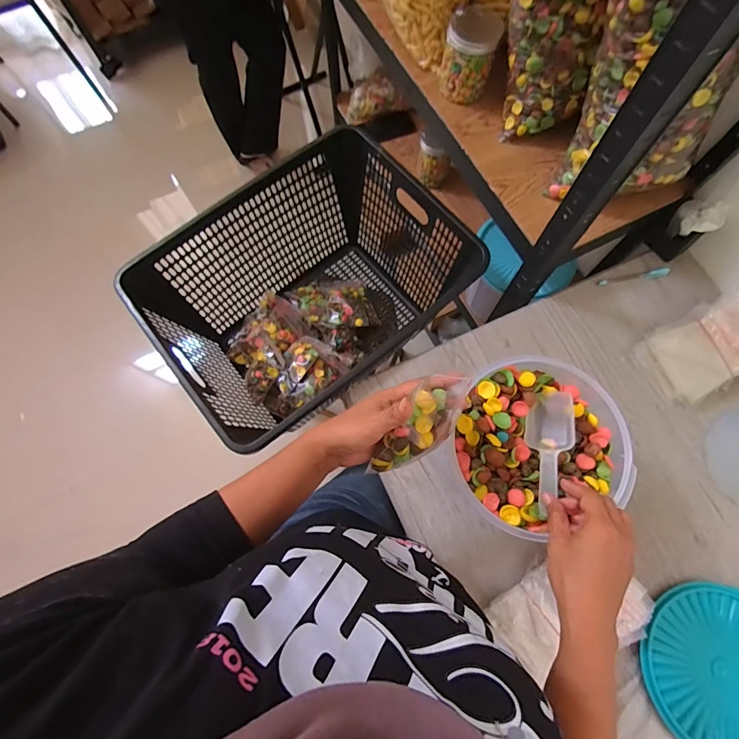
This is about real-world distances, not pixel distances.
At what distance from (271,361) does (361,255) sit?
39.9cm

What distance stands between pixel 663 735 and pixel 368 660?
572 mm

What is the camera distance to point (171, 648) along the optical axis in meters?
0.19

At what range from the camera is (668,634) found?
0.55 metres

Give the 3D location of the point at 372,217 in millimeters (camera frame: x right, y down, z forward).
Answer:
(6, -354, 936)

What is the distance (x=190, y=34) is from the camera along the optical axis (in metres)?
1.21

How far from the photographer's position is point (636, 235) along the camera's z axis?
2.786ft

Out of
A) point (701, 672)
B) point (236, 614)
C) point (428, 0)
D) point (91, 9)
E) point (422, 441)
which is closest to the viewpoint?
point (236, 614)

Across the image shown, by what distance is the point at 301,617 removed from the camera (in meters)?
0.23

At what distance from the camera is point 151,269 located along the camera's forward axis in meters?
0.75

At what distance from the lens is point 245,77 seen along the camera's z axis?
1427 millimetres

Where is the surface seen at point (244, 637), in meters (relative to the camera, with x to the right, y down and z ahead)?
(-0.063, 0.134, 0.200)

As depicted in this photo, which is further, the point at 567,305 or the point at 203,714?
the point at 567,305

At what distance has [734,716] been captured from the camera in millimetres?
526

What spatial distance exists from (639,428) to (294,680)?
2.167 ft

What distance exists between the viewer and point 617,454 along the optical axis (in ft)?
1.57

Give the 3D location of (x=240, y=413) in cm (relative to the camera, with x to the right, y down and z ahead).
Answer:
(-24.6, 8.4, 76.3)

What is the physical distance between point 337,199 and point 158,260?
0.41 meters

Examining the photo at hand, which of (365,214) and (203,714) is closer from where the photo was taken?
(203,714)

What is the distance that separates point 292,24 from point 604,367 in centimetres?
212.4

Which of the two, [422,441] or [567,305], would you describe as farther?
[567,305]

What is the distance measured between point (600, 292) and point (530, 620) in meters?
0.55

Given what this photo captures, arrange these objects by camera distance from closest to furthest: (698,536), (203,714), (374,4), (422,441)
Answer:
(203,714) → (422,441) → (698,536) → (374,4)
